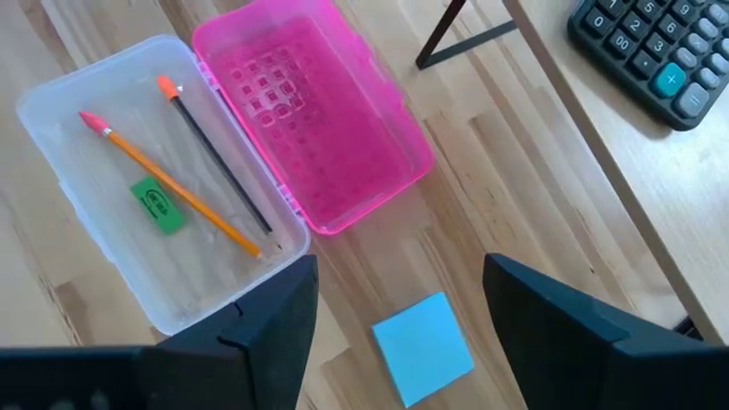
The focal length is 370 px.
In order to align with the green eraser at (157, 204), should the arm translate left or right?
left

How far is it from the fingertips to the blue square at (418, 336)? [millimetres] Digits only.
259

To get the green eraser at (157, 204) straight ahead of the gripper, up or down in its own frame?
down

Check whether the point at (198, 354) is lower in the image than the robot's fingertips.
yes

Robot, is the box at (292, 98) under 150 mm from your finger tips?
no

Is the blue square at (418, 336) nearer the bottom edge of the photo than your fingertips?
yes

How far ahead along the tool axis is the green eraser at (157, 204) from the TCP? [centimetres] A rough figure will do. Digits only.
19

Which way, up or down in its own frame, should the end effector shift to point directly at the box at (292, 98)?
up

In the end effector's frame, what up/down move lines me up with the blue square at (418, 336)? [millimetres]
down: 179

